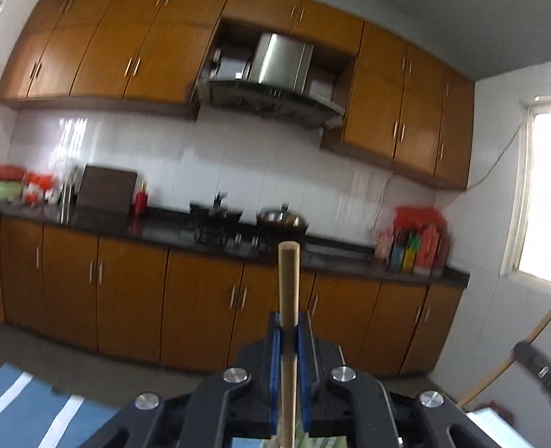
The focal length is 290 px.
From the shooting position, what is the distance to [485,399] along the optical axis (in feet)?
3.832

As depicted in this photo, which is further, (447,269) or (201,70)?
(447,269)

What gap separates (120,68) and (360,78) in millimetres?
1445

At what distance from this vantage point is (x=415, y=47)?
1.619 m

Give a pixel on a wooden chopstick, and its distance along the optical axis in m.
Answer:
(288, 299), 0.101 m

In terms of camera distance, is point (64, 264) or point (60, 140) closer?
point (64, 264)

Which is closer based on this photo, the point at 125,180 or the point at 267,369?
the point at 267,369

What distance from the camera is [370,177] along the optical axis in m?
2.040

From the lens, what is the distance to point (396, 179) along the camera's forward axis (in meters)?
2.082

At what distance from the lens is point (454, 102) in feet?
5.652

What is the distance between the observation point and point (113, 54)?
127.8 cm

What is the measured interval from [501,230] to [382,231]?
2.979 feet

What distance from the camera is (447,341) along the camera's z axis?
166.1cm

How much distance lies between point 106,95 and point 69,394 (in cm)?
157.8

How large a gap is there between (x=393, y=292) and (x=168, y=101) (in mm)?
1674

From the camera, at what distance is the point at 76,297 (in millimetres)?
1204

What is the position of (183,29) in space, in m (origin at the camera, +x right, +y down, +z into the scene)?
(-0.549, -1.157, 1.341)

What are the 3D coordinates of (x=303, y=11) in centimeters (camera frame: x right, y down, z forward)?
(15.8, -137.1, 145.6)

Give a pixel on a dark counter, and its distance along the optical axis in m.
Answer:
[206,239], 1.457 m
